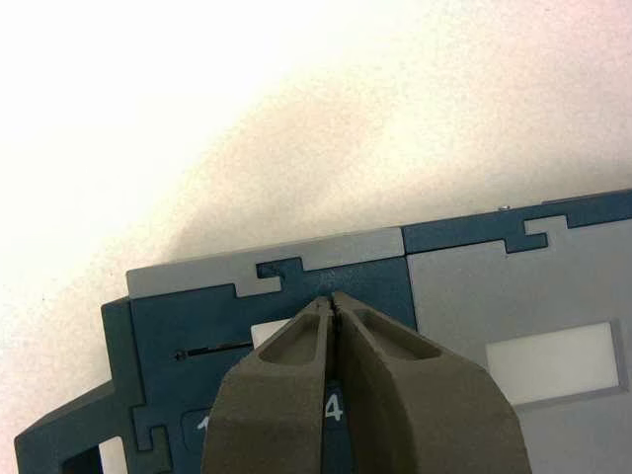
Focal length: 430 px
1. How far away from the viewer does the point at x=194, y=221 sit?
around 23.4 centimeters
2. How far away from the viewer does the point at x=322, y=344 sit?
around 10.0 centimeters
3. How far away from the viewer does the point at x=195, y=274 sit?
around 14.8 centimeters
4. How far away from the viewer does the point at x=510, y=261 sit?
around 15.8 centimeters
5. How far away from the viewer does the point at x=580, y=175 sit?
around 25.1 centimeters
6. How far away from the viewer does the point at x=245, y=175 sit?
around 23.6 centimeters
7. In the actual world, the point at x=580, y=175 is how far from the point at x=195, y=274?
around 22.6 centimeters
8. Give the depth of the point at x=222, y=210 relative to the camera.
around 23.5 centimeters
